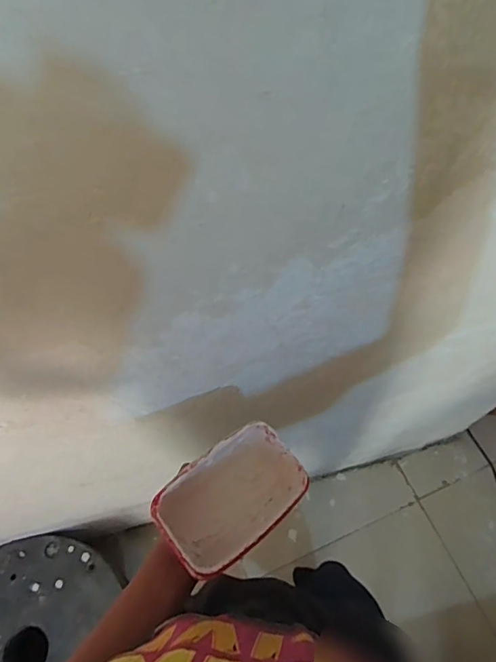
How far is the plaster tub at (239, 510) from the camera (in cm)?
51.5
